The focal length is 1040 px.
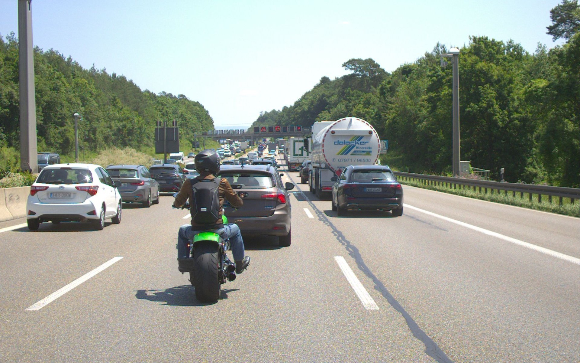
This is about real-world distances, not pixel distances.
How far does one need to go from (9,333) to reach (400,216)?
817 inches

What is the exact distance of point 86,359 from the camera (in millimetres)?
8098

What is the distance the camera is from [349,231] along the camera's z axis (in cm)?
2281

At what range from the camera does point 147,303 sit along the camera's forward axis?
36.2 feet

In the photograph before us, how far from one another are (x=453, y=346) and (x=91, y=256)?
9193mm

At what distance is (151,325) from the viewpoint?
975cm

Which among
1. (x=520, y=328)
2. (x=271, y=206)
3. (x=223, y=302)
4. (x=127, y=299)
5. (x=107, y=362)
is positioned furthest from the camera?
(x=271, y=206)

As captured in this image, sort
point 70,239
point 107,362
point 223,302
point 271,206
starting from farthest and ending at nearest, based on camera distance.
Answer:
1. point 70,239
2. point 271,206
3. point 223,302
4. point 107,362

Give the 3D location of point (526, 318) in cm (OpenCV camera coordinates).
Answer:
(234, 137, 1016)

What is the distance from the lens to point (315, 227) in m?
24.4

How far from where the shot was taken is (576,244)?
770 inches

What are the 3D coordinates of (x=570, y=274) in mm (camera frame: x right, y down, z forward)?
(3914, 1329, 14369)

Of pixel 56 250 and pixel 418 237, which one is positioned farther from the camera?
pixel 418 237

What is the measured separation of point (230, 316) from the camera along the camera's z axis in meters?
10.2

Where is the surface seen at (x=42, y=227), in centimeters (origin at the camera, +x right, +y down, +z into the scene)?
(-543, 108, 2286)

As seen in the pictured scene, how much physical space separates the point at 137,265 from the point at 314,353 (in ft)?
24.2

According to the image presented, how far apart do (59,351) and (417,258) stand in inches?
365

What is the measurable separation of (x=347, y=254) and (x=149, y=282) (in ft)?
16.1

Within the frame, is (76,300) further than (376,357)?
Yes

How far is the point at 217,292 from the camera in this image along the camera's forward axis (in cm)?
1069

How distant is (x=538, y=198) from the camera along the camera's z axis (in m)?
39.4

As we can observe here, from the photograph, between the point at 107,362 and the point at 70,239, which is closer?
the point at 107,362

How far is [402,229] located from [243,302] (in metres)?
12.8
